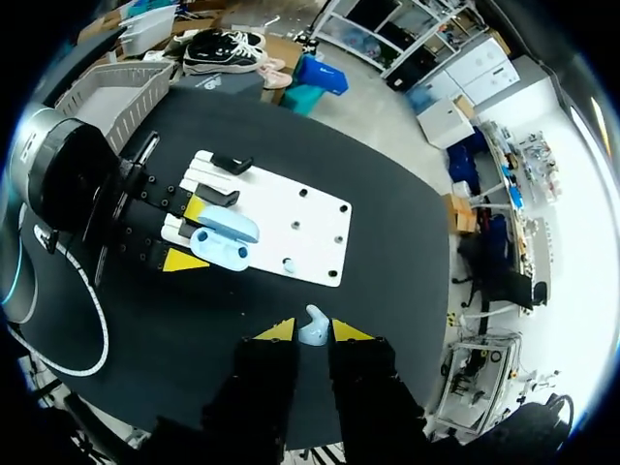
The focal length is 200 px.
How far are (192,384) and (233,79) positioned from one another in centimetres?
80.0

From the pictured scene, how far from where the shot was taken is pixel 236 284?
0.922 ft

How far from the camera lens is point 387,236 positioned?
1.365ft

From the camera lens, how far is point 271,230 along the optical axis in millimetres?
310

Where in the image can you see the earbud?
(312, 327)

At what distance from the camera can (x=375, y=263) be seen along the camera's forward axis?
390mm

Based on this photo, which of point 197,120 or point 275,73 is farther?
point 275,73

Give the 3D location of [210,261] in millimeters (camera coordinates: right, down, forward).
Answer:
(-75, 13, 135)

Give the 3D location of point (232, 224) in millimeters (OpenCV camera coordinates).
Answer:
(-56, -13, 131)

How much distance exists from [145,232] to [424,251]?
0.585 metres

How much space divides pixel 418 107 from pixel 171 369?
3.379m

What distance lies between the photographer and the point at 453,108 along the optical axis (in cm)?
159.0

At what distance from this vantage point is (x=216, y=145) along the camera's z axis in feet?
0.991

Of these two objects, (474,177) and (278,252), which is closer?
(278,252)

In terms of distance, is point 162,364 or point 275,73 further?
point 275,73

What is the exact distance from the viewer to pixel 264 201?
0.314m

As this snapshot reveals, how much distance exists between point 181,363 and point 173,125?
16.31 inches

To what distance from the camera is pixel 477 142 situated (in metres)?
1.992
